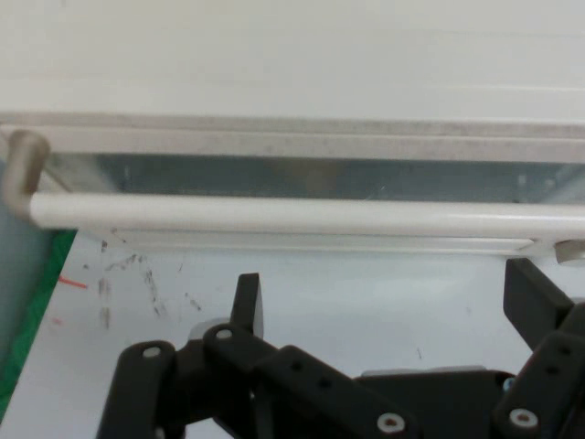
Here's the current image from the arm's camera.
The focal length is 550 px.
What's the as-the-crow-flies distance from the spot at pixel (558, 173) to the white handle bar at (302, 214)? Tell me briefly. Looks like 21.4cm.
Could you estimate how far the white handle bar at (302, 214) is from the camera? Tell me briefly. Depth: 30.7cm.
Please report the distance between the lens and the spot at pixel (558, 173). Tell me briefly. 40.5cm.
